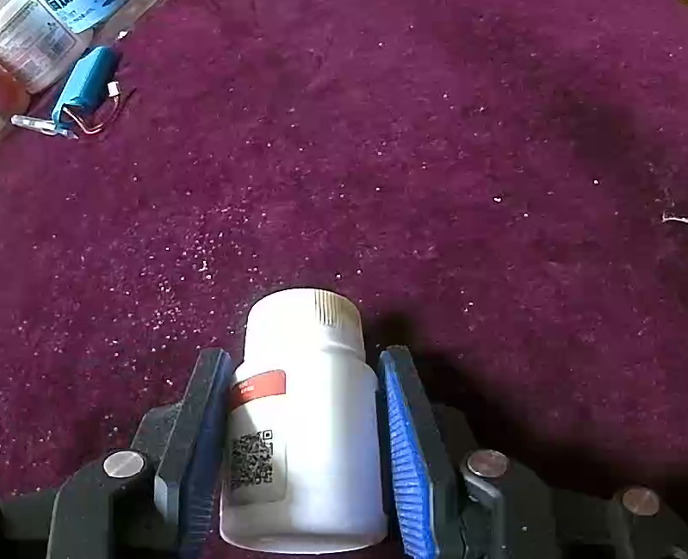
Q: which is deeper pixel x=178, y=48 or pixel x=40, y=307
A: The farther one is pixel x=178, y=48.
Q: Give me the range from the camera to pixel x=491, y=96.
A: 157 mm or so.
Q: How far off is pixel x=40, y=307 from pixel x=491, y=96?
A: About 208 mm apart.
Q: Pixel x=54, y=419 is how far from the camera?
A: Close to 173 mm.
